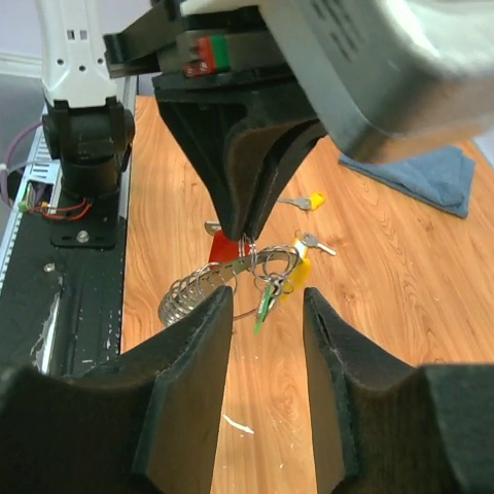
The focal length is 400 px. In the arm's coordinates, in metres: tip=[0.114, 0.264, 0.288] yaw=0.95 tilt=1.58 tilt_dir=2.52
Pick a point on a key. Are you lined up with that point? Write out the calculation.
Key: pixel (309, 239)
Going straight down, the gripper lands at: (189, 466)
Error right in the picture ≈ 0.122 m
Error up in the picture ≈ 0.295 m
Picture right, in the arm's axes = (cos(yaw), sin(yaw)) = (cos(0.95), sin(0.95)) = (0.582, 0.813)
Picture up, in the arm's axes = (-sin(yaw), cos(yaw)) = (-0.813, 0.582)
Move = error right × picture right + error up × picture up = 0.122 × (0.582, 0.813) + 0.295 × (-0.813, 0.582) = (-0.169, 0.271) m
Goal = tip + move = (0.114, 0.264) + (-0.169, 0.271) = (-0.055, 0.535) m
Length of the move = √((-0.169)² + 0.271²) = 0.319 m
Lined up (within 0.02 m)? 0.319 ≥ 0.02, so no
